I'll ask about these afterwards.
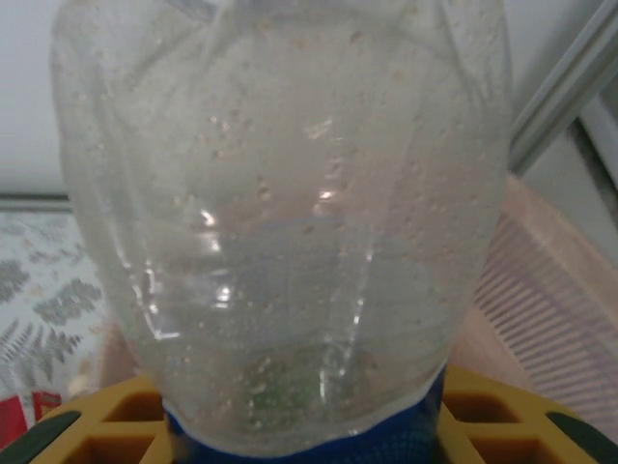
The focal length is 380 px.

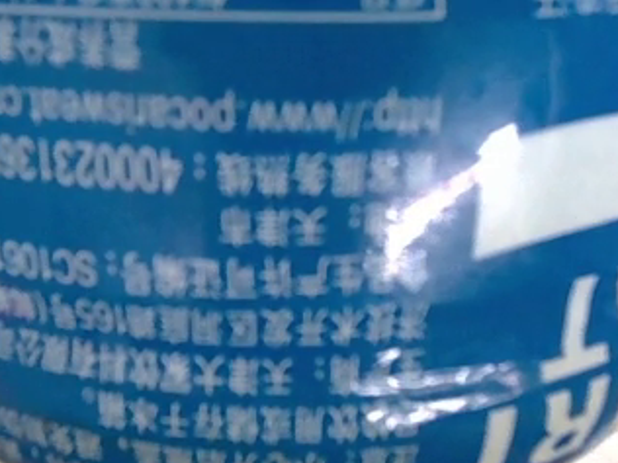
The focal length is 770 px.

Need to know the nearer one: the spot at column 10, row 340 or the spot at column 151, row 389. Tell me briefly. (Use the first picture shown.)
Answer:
That's the spot at column 151, row 389.
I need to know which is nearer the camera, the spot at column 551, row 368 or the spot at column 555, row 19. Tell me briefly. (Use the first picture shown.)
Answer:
Pretty sure it's the spot at column 551, row 368.
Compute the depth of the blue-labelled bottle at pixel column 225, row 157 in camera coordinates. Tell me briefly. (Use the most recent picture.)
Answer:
The depth is 42mm.
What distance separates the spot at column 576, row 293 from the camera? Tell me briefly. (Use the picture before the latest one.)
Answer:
Depth: 209mm.
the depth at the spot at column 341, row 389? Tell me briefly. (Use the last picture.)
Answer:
The camera is 46mm from the spot at column 341, row 389.
